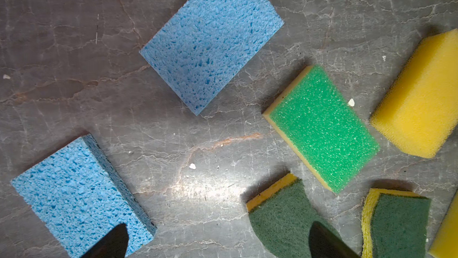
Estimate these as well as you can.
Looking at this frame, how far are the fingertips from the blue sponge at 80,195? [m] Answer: around 0.155 m
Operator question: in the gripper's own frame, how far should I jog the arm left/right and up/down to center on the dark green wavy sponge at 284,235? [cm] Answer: 7.0 cm to the right, then 9.6 cm down
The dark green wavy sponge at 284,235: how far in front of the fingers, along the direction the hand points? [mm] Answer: around 64 mm
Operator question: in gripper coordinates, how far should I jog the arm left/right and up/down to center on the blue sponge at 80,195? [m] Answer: 0.132 m to the left, then 0.045 m down
